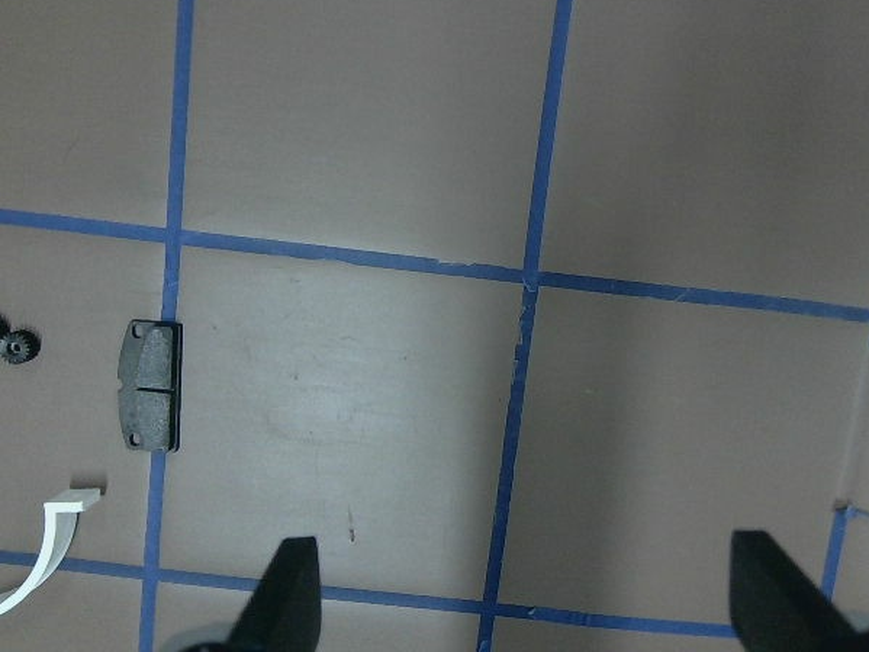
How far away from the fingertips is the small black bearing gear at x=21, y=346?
Roughly 42.1 cm

